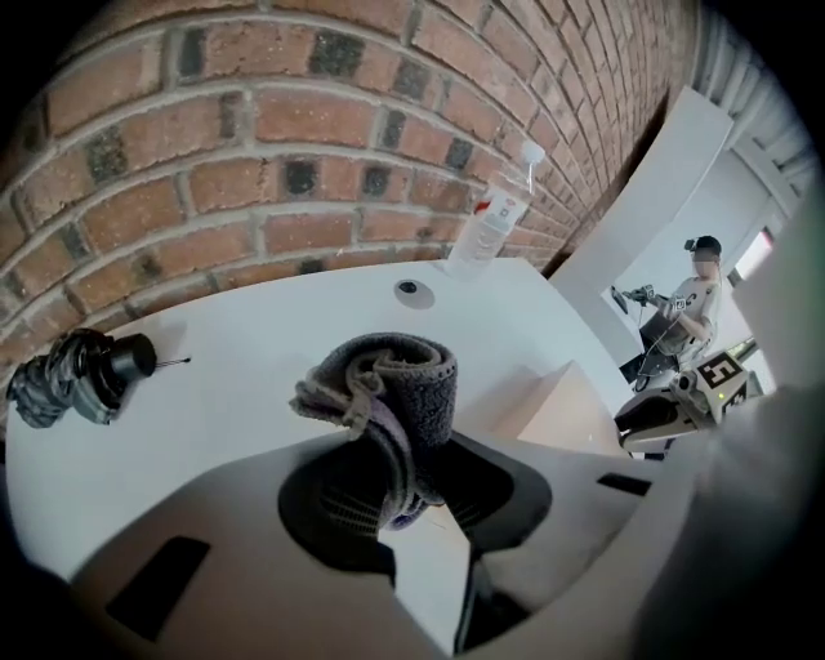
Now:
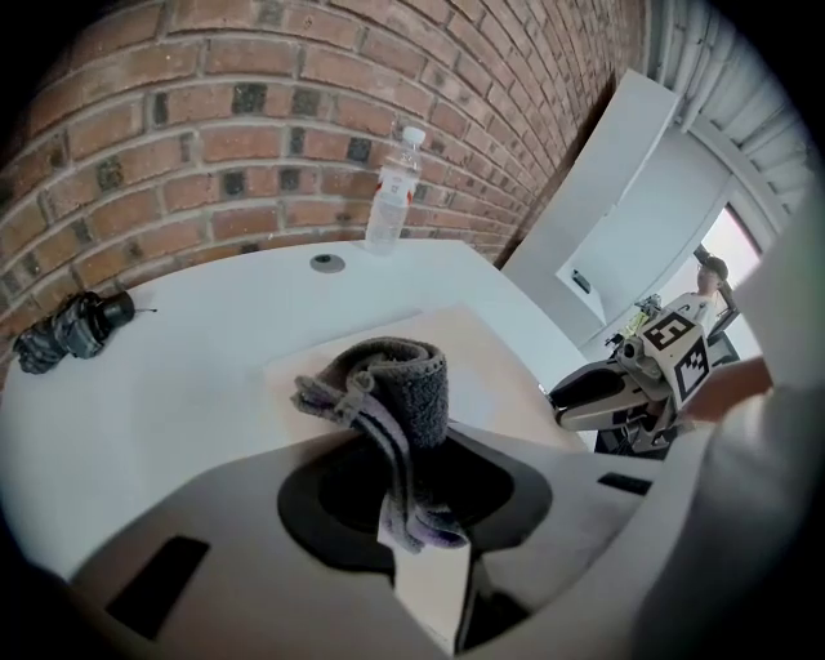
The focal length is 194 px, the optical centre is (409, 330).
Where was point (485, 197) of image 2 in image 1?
[550, 214]
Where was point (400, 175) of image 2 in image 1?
[514, 198]
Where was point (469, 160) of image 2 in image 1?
[549, 176]
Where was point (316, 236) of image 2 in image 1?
[391, 254]
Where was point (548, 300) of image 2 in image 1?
[591, 320]
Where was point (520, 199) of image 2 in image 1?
[575, 214]
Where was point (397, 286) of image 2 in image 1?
[492, 327]
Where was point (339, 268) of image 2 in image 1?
[429, 303]
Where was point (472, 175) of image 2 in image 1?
[547, 192]
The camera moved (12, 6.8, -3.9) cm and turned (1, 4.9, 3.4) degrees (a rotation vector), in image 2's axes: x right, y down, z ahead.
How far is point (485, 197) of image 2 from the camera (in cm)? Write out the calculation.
In image 1: (550, 214)
Lens distortion: too large to triangulate
Depth by eye ~ 55.5 cm
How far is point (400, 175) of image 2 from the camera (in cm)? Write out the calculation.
In image 1: (514, 198)
Lens distortion: too large to triangulate
Depth by eye ~ 25.4 cm
